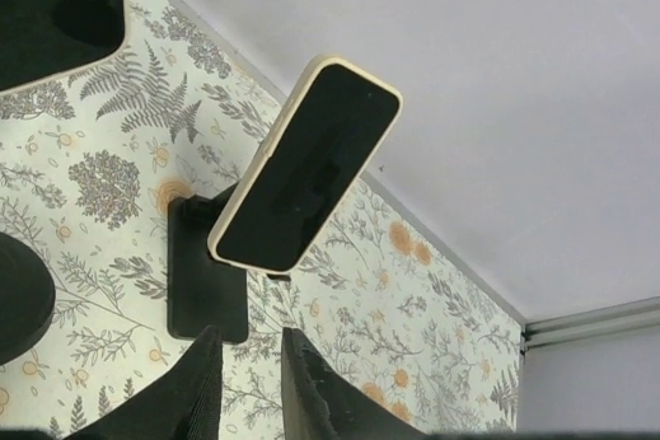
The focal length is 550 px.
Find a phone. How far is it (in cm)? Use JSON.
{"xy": [342, 107], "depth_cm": 33.4}
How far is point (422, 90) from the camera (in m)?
0.54
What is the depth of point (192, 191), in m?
0.46
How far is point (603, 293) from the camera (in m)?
0.71
